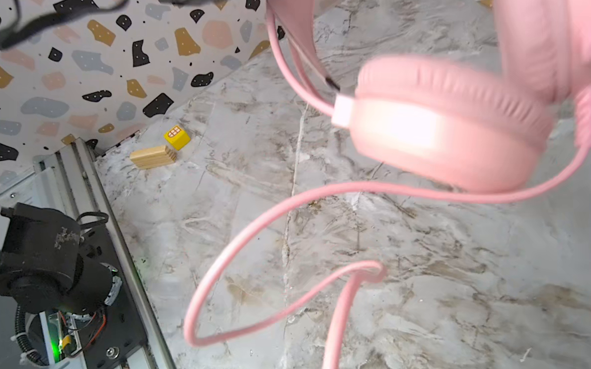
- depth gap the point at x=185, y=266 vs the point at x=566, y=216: 9cm
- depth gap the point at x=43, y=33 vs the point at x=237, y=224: 8cm
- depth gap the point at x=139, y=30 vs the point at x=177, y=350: 21cm
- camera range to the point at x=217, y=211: 50cm
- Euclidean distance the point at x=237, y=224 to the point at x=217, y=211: 4cm
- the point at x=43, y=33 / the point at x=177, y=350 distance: 48cm
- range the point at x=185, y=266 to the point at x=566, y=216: 48cm
